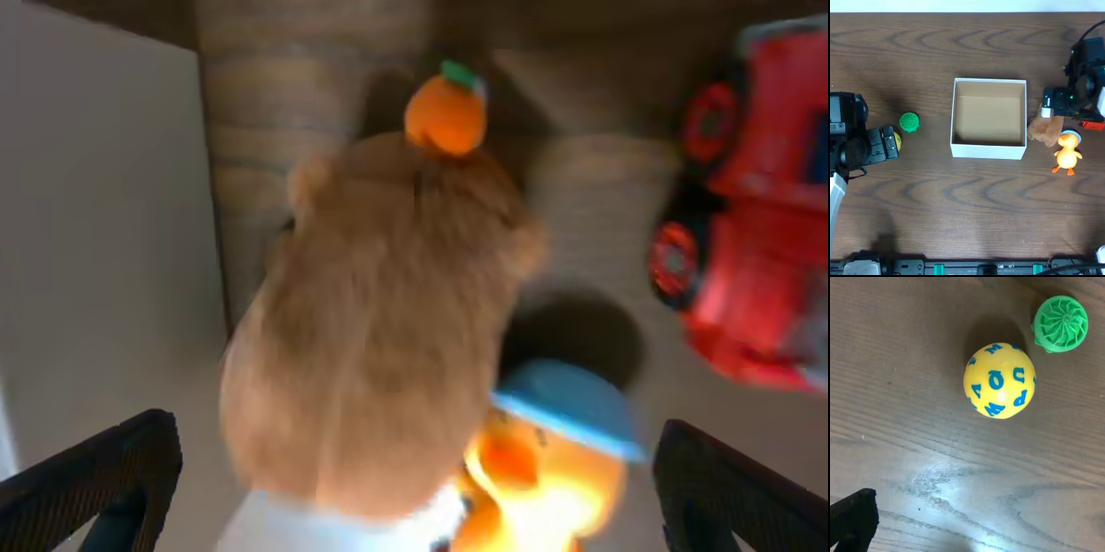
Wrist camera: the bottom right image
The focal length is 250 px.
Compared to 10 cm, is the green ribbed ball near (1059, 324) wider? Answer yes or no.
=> No
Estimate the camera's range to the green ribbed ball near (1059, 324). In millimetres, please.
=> 228 mm from the camera.
